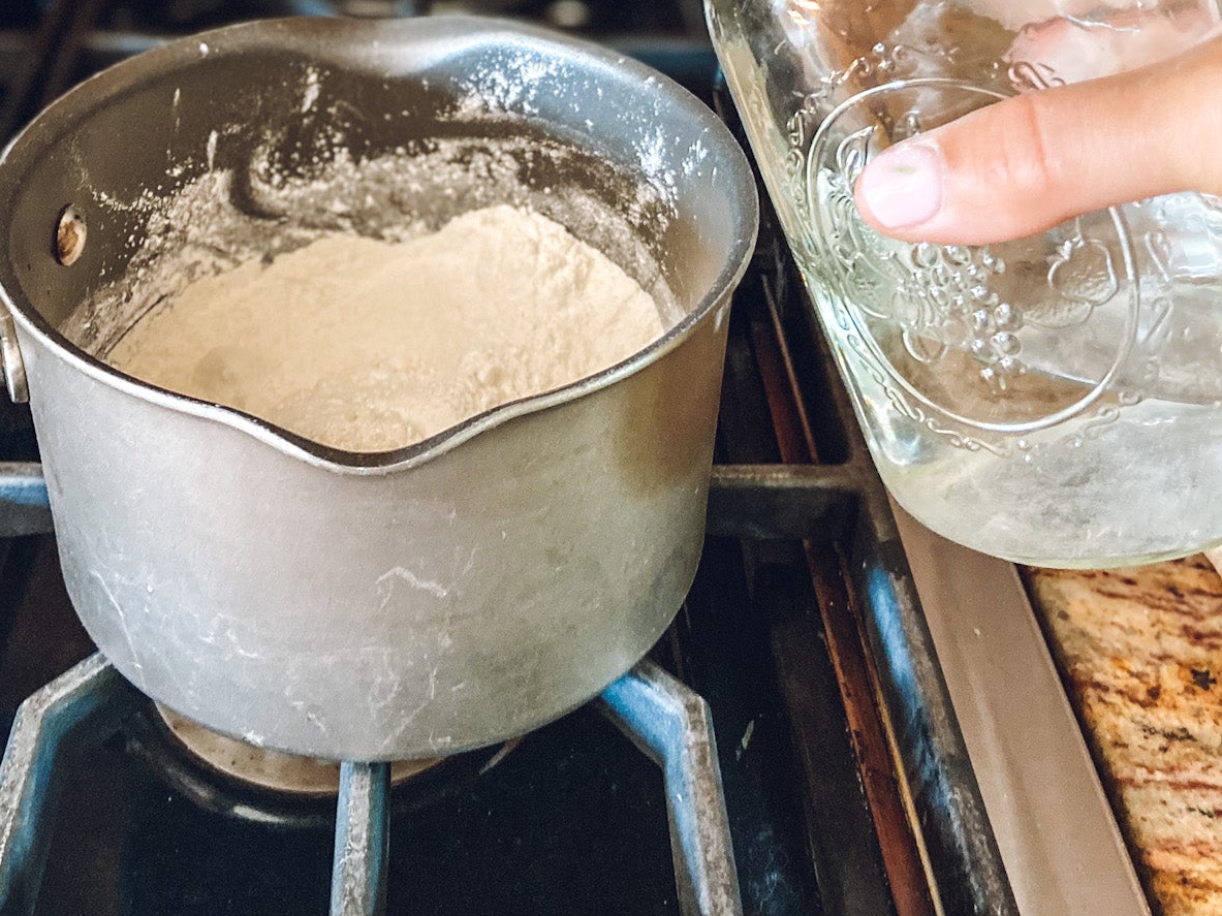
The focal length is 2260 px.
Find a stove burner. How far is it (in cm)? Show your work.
Location: (282, 772)
Edges: (134, 752), (494, 768)
Span in the image = √((494 − 134)² + (768 − 752)²) = 360 px
Physical span ≈ 9.0 cm
Distance from the camera = focal length × physical span ÷ span in the image = 2260 × 9.0 ÷ 360 = 56.5 cm
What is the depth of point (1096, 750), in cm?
55.4
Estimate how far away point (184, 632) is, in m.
0.52
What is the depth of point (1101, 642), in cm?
58.0
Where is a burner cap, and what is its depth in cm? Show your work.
Location: (270, 762)
Edges: (166, 728), (433, 768)
Span in the image = √((433 − 166)² + (768 − 728)²) = 270 px
Physical span ≈ 6.7 cm
Distance from the camera = focal length × physical span ÷ span in the image = 2260 × 6.7 ÷ 270 = 56.1 cm
